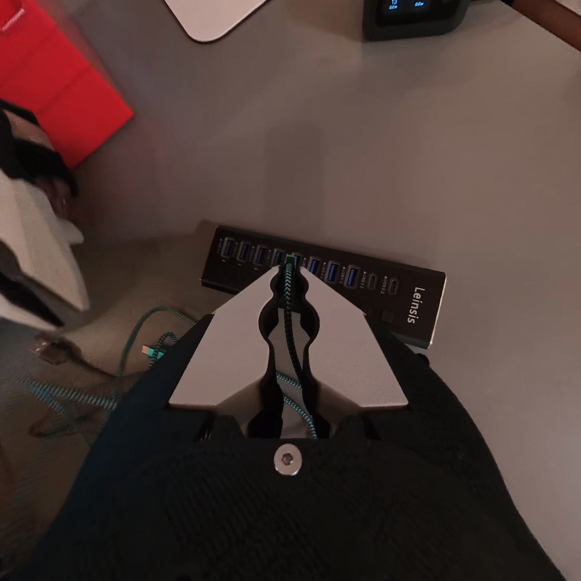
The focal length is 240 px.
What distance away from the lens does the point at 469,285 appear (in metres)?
0.17

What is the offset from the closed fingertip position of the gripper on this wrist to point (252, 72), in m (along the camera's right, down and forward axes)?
(-0.035, -0.190, 0.075)

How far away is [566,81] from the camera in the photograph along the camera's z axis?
0.569ft

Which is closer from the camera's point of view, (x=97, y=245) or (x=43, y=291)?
(x=43, y=291)

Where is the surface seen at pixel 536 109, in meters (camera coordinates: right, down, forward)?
(0.177, -0.131, 0.176)

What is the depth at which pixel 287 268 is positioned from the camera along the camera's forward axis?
0.14 meters

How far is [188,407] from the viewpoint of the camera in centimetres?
6.4

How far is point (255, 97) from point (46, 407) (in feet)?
1.14

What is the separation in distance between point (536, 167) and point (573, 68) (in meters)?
0.08

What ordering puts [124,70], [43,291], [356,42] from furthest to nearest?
[124,70] > [356,42] > [43,291]

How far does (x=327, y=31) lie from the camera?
0.714ft

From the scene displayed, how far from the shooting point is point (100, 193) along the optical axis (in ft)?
0.81

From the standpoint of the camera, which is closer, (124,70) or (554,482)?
(554,482)

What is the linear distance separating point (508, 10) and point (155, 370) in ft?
1.10

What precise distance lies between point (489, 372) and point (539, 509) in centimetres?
8.2

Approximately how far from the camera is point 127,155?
246mm

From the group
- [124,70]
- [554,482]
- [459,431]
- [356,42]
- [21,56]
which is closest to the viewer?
[459,431]

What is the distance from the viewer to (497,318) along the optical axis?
165 mm

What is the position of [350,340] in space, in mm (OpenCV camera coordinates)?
(21, 17, 84)

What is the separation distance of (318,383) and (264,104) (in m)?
0.25

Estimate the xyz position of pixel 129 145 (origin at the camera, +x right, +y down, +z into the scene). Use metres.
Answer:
(-0.163, -0.147, 0.247)

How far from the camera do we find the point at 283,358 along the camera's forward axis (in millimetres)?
191

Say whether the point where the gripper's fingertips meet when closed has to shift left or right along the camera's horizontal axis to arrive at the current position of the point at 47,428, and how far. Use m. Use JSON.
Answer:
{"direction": "left", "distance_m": 0.225}

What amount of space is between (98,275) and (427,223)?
0.29 meters

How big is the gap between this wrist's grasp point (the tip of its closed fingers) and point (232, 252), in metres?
0.06

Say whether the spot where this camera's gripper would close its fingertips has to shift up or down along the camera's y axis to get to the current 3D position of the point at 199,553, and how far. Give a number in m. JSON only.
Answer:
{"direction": "down", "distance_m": 0.056}

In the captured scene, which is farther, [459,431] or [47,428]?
[47,428]
